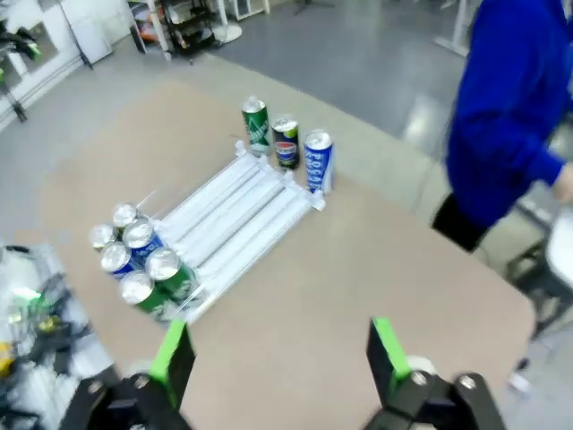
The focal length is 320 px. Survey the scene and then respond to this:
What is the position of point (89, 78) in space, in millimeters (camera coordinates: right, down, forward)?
(-2218, -1614, 2911)

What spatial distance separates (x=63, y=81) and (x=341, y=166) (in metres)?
3.58

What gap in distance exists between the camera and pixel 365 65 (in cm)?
239.0

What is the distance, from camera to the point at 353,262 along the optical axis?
22.16 inches

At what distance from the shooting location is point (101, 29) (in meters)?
2.76

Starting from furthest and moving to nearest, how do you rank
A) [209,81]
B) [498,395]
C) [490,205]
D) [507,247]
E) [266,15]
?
[266,15], [209,81], [507,247], [490,205], [498,395]

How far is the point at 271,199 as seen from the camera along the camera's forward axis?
2.129 feet

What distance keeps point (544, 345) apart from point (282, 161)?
1.57 metres

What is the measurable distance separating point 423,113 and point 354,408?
2.09 metres

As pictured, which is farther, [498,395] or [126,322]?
[126,322]

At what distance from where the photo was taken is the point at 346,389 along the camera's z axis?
0.45m

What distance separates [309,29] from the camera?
9.335 feet

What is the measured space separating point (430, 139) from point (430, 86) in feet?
2.09

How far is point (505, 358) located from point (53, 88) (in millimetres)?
4547

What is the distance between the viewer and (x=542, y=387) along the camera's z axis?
3.500ft

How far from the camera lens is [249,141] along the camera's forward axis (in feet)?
2.46

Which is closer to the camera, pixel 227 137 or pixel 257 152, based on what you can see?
pixel 257 152

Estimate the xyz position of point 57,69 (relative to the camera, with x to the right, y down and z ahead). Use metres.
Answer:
(-2.826, -1.886, 2.965)

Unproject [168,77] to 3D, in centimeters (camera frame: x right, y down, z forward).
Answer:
(-106.8, -130.7, 259.8)

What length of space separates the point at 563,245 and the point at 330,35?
2872mm

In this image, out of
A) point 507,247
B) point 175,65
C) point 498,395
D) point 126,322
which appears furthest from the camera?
point 175,65

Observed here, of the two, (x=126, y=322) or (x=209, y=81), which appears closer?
(x=126, y=322)

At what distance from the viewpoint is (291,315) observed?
0.52m
